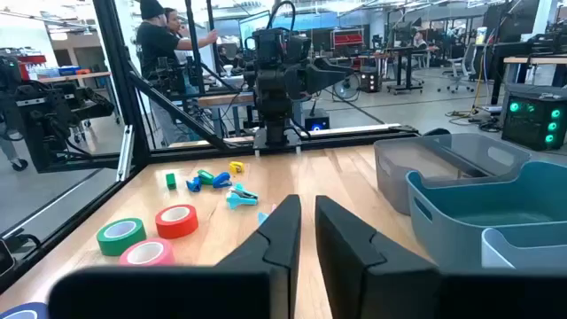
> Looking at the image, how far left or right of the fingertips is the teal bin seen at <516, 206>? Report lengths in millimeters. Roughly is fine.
right 307 millimeters
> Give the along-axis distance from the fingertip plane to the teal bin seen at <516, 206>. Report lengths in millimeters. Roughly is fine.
243 millimeters
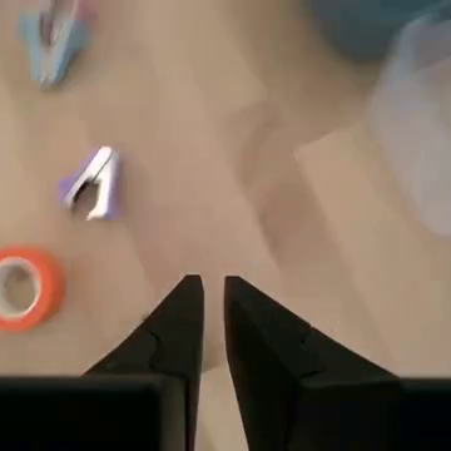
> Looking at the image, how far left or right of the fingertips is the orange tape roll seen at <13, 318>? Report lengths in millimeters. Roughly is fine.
left 127 millimeters
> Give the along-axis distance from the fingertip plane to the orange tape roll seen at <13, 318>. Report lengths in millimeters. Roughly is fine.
151 millimeters
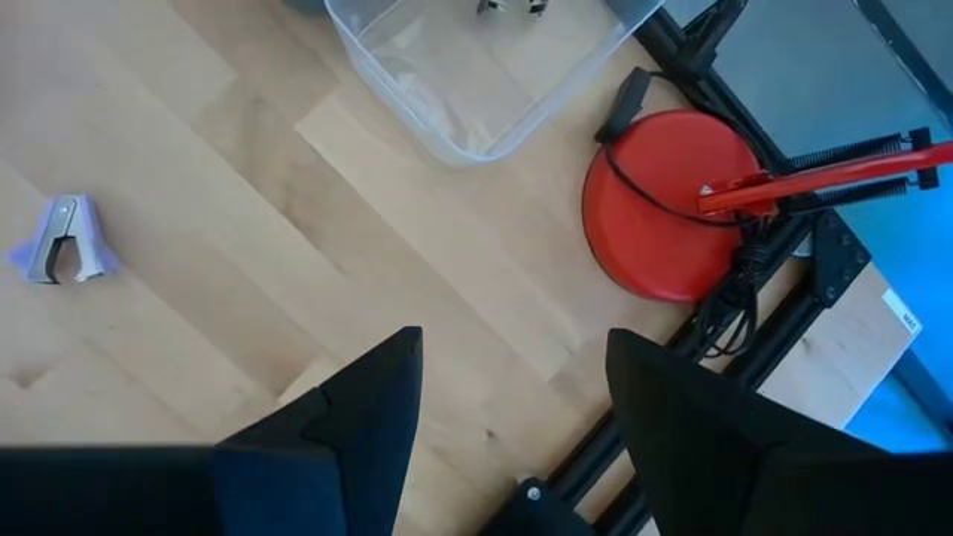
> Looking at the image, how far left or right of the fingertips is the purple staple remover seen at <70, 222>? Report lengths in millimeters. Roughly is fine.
left 255 millimeters
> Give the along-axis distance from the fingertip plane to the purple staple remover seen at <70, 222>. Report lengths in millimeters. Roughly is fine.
184 millimeters
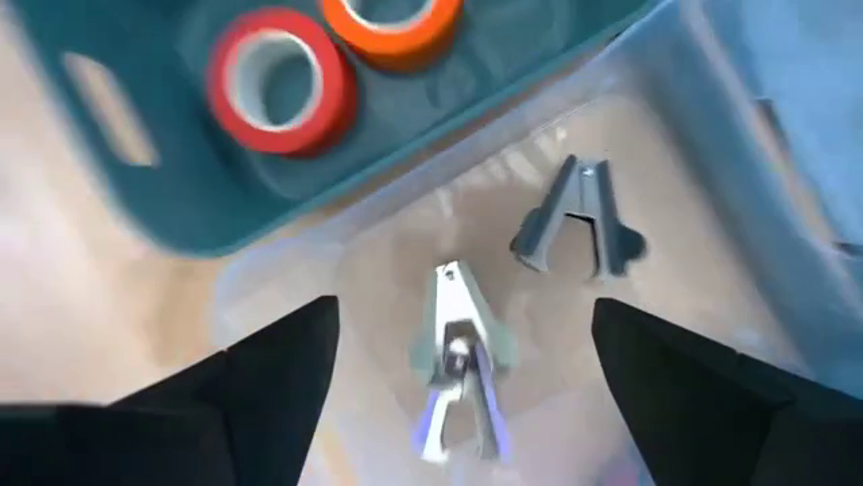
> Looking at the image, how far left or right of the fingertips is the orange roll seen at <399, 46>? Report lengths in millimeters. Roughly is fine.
left 23 millimeters
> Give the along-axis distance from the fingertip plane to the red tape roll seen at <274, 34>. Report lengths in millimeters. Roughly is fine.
115 millimeters
